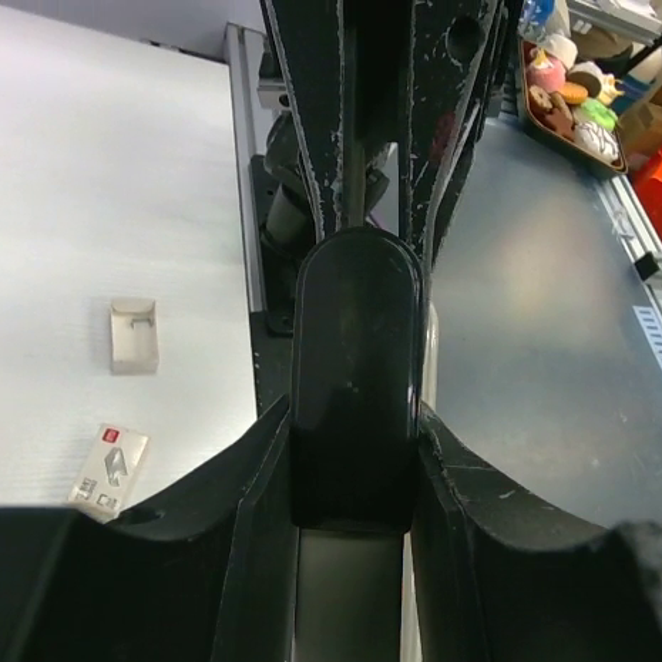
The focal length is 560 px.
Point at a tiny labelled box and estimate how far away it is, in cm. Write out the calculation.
Pixel: (106, 480)
Opposite edges: (85, 462), (134, 482)
Apparent size = √((134 − 85)² + (482 − 462)²) = 53 px
True size ≈ 3.1 cm
Distance = focal length × true size / apparent size = 560 × 3.1 / 53 = 32.8 cm
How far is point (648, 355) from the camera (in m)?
0.64
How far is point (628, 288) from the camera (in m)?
0.69
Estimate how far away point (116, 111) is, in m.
0.50
